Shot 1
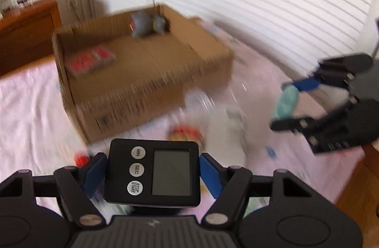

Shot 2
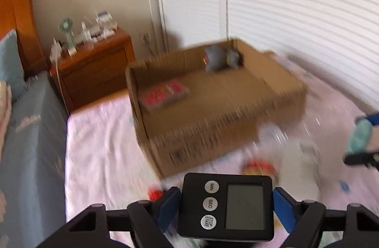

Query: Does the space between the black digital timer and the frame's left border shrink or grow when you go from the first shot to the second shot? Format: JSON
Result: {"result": "grow"}
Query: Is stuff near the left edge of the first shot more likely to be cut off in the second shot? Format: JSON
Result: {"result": "no"}
